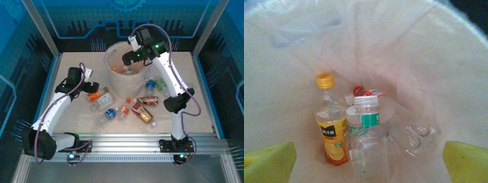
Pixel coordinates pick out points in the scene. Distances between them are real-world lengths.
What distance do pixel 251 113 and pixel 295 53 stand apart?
86mm

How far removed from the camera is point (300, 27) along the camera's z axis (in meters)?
0.161

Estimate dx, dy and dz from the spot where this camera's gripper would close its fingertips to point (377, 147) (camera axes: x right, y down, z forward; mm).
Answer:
(14, 48, 133)

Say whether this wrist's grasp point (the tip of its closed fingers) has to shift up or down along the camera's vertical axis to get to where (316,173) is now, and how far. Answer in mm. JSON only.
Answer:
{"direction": "down", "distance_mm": 104}

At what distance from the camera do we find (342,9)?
15.7cm

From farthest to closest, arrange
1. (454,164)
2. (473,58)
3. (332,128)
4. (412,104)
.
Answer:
(332,128) → (412,104) → (473,58) → (454,164)

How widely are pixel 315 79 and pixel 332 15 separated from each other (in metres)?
0.128

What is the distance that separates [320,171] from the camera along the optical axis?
0.270 m

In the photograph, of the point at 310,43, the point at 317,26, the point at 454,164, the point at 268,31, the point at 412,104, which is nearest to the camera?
the point at 454,164

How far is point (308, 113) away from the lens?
0.273 m

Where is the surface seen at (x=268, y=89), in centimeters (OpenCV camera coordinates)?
(-12.2, -0.5, 18.4)

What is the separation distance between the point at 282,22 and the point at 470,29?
170 mm

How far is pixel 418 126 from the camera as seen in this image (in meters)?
0.204

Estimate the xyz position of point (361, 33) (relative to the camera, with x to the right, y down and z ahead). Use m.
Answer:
(-0.007, -0.076, 0.190)

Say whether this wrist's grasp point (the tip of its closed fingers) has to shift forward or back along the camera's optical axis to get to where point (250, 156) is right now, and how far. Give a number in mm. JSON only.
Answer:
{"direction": "back", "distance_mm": 22}

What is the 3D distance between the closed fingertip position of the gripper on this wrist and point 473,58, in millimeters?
116

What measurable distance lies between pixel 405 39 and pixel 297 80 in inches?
6.54

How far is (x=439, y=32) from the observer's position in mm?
140

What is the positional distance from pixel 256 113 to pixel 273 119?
0.032 m

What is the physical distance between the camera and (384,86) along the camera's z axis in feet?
1.003

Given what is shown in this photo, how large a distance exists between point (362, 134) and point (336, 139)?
87mm

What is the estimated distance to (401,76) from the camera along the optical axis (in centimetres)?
24.7

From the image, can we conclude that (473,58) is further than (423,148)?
No

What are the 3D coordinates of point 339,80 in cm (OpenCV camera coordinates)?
(-5.5, -2.6, 30.1)

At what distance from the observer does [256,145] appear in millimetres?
173

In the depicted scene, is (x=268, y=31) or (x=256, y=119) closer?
(x=268, y=31)

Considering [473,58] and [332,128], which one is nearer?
[473,58]
